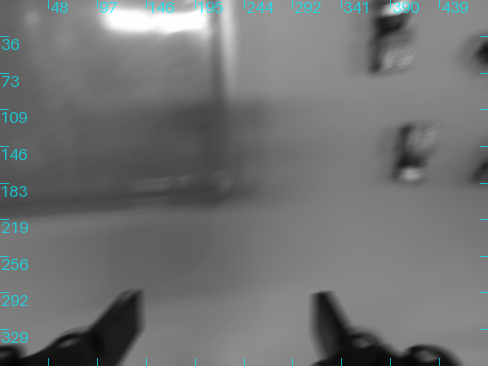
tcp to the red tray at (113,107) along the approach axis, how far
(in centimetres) Approximately 17.6 centimeters.
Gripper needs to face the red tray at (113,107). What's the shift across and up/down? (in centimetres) 13.8 centimeters to the left, then 13.6 centimeters up.
